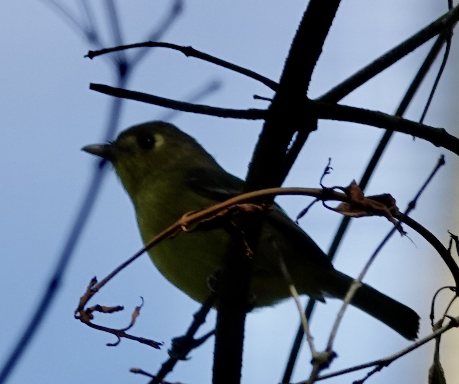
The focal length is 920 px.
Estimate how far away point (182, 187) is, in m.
0.284
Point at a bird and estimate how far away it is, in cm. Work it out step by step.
Position in the image: (201, 253)
Edge pixels: (86, 146), (414, 338)
Span in pixels = sqrt((414 - 86)^2 + (338 - 146)^2) = 380 px
Real span: about 11.5 cm
Depth = focal length * real span / span in pixels = 920 * 11.5 / 380 = 27.8 cm
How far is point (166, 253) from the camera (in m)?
0.265
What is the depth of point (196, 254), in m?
0.260
